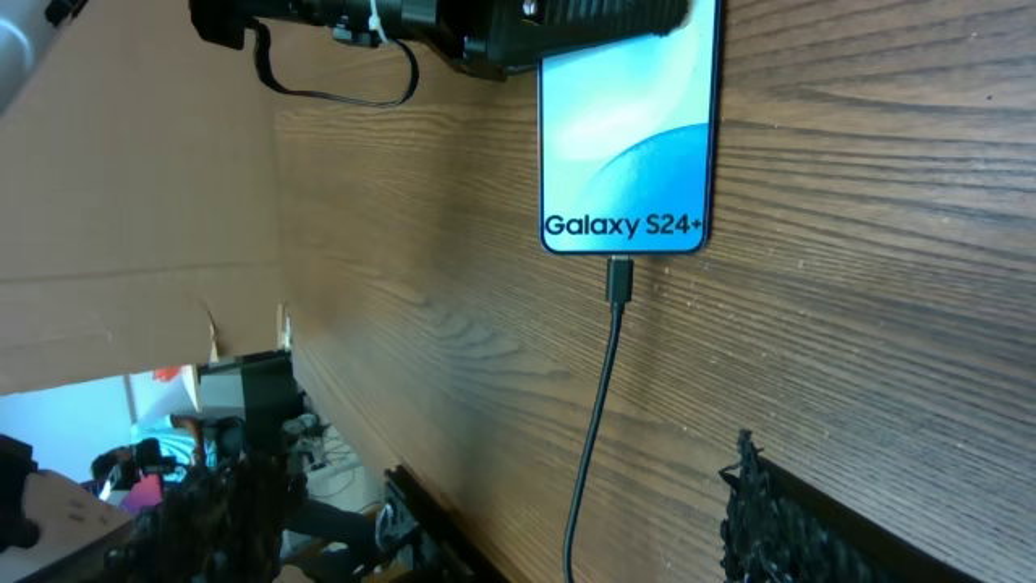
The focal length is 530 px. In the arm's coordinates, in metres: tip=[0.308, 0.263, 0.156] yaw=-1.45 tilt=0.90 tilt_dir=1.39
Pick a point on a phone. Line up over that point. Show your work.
Phone: pixel (632, 89)
Going straight down, the gripper lands at: (854, 328)
Offset right in the picture: about -0.096 m
Offset up in the picture: about 0.096 m
Picture right, in the arm's axes = (cos(yaw), sin(yaw)) = (cos(-1.45), sin(-1.45)) = (0.121, -0.993)
Picture up, in the arm's axes = (-sin(yaw), cos(yaw)) = (0.993, 0.121)
Move = offset right * picture right + offset up * picture up = -0.096 * (0.121, -0.993) + 0.096 * (0.993, 0.121) = (0.084, 0.107) m
New position = tip + move = (0.308, 0.263) + (0.084, 0.107) = (0.392, 0.370) m
Length of the move = sqrt(0.084^2 + 0.107^2) = 0.136 m
Lined up already (within 0.02 m)? 0.136 >= 0.02, so no
